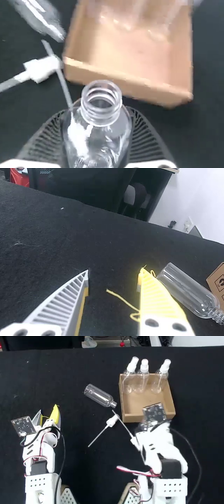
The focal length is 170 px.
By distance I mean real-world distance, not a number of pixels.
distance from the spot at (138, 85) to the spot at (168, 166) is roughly 13 centimeters
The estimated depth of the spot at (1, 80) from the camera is 21 centimeters.
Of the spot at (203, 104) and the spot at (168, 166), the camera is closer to the spot at (168, 166).
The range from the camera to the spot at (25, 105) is 21 centimeters.
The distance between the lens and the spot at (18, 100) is 21 centimeters.
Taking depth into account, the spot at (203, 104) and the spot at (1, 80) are 27 centimeters apart.
